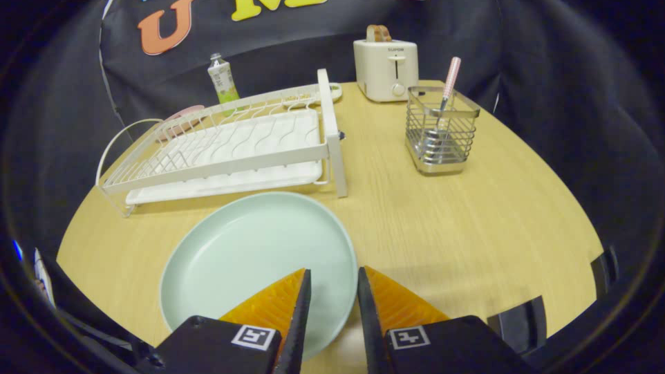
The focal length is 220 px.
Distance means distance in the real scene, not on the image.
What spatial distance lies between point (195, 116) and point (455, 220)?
19.85 inches

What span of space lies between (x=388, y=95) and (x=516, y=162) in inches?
12.69

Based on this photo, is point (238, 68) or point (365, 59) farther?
point (238, 68)

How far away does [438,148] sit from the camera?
0.866ft

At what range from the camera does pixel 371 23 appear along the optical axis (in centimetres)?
54.5

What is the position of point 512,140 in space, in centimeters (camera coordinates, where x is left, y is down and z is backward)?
(-36.7, -10.7, -33.3)

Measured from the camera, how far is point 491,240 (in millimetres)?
194

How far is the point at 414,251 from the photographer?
204 mm

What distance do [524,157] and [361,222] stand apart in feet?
1.115

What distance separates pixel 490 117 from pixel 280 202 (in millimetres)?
535

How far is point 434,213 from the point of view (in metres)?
0.238

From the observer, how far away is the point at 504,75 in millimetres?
608

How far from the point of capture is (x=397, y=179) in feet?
0.961

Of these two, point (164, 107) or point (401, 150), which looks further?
point (164, 107)

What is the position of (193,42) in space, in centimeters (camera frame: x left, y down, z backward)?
(54.6, -63.4, -53.6)

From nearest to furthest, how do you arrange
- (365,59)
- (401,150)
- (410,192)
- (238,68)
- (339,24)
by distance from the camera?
(410,192) < (401,150) < (365,59) < (339,24) < (238,68)

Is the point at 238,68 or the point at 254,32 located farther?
the point at 238,68

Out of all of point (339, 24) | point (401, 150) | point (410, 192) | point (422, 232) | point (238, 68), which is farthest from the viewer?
point (238, 68)

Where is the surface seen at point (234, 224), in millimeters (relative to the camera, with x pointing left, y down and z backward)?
(113, 50, -237)

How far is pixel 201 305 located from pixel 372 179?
27.3cm

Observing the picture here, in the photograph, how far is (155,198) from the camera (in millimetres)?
275

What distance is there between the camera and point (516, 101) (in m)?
0.600

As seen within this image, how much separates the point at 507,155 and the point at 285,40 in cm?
76.3
